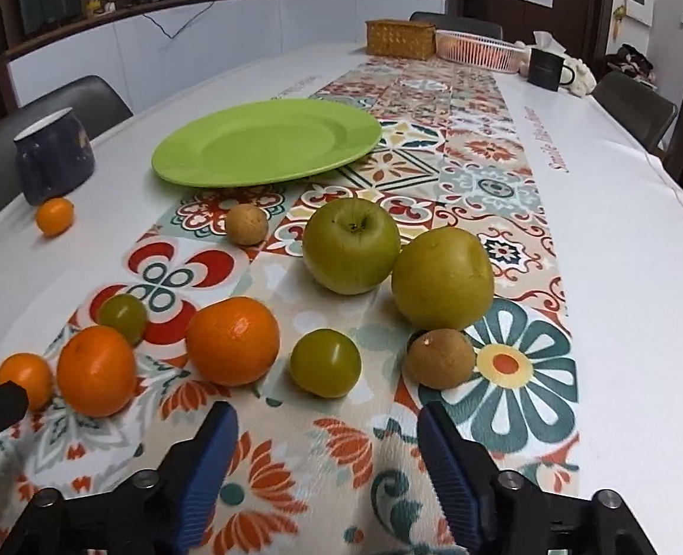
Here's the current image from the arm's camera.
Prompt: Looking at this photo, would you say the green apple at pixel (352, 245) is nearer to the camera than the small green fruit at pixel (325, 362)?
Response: no

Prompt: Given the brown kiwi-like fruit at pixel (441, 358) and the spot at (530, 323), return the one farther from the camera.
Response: spot at (530, 323)

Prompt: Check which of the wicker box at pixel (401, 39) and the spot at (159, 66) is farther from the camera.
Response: spot at (159, 66)

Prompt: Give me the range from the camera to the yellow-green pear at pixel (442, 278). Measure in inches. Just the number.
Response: 5.8

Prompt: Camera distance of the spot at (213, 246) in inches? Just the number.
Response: 9.0

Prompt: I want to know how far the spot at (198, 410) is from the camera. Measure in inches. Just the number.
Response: 5.7

